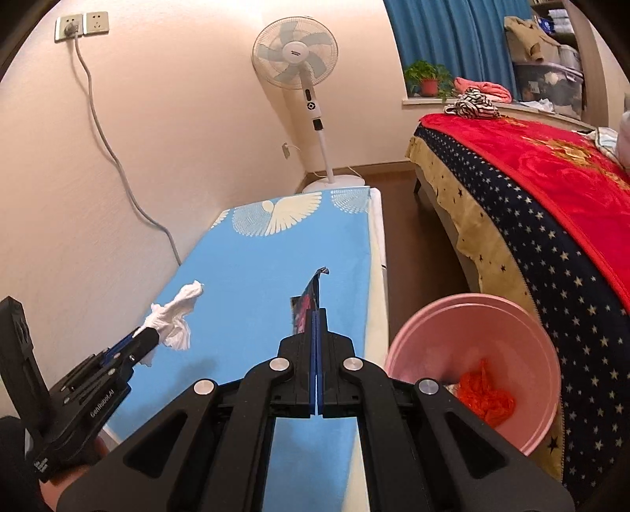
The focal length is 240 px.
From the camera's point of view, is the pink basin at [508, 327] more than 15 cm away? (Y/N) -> Y
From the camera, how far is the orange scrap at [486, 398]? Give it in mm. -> 284 mm.
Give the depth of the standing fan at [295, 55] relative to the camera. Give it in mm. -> Estimated at 881 mm.
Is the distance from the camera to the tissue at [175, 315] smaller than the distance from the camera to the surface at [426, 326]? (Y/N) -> Y
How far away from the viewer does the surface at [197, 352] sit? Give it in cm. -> Estimated at 33.0 cm.
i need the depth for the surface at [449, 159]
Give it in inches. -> That's 23.0 in.
